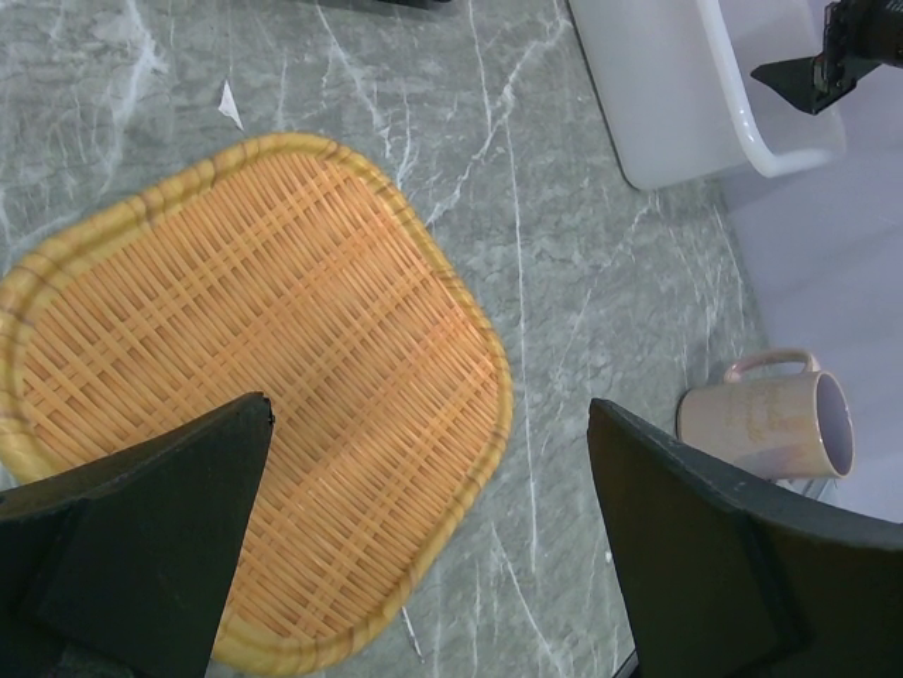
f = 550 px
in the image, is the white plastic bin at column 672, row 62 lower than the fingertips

No.

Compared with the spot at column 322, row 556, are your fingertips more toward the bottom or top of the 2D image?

Top.

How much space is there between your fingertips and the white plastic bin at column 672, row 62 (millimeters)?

434 mm.

